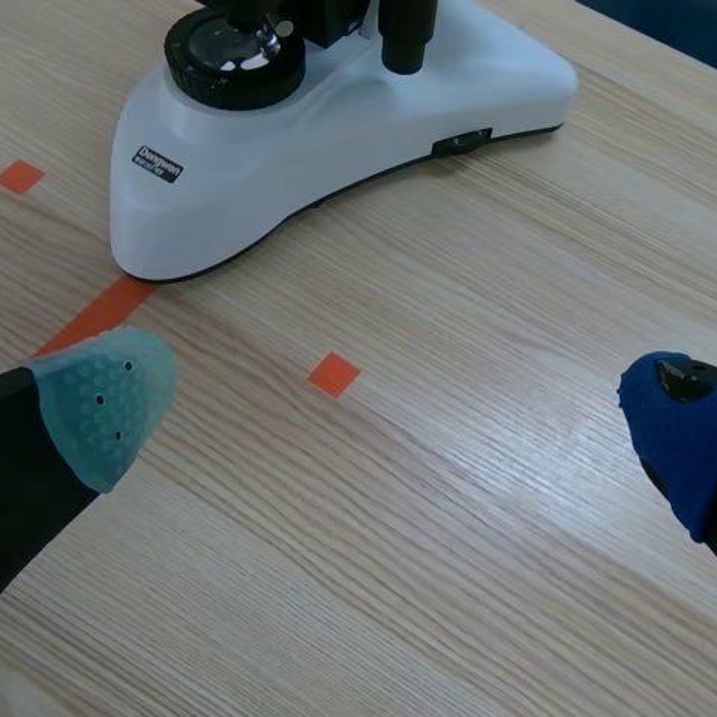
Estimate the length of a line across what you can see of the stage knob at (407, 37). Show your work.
Actual size ≈ 2.3 cm
Endpoints: (383, 37), (431, 37)
Apparent size = 431 − 383 = 48 px
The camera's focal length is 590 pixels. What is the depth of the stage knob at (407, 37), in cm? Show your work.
Distance from the camera = focal length × actual size ÷ apparent size = 590 × 2.3 ÷ 48 = 28.3 cm
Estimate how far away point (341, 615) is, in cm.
25.0
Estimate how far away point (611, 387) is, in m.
0.318
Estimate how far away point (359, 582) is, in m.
0.257
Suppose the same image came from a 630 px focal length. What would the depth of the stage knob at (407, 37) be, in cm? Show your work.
Distance from the camera = focal length × actual size ÷ apparent size = 630 × 2.3 ÷ 48 = 30.2 cm
